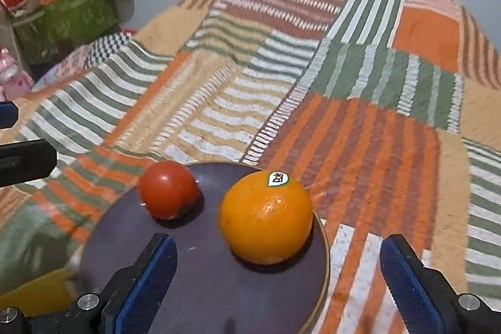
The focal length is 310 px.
Size comparison in the real world: which is bigger, the tomato at <167, 186> or the orange at <264, 213>?
Answer: The orange.
Which direction, right or left, gets the tomato at <167, 186> over to the orange at <264, 213>?
Answer: Right.
Looking from the dark plate at <228, 318> in the image, is the orange at <264, 213> up or down?
Answer: Up.
In the wrist camera image, which vertical direction is the dark plate at <228, 318> from the tomato at <167, 186>? Reply with down or up.
Answer: Down.
